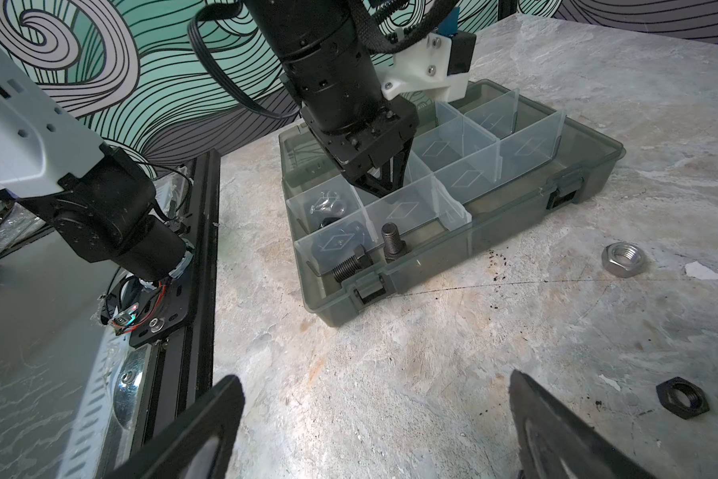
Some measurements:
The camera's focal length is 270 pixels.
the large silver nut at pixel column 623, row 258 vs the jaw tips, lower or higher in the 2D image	higher
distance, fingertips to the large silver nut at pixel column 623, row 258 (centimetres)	23.5
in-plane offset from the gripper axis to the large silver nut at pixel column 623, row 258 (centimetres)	20.1 right and 2.4 down
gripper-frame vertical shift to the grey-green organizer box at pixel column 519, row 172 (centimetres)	1.2 up
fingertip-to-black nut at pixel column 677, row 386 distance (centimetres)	20.0
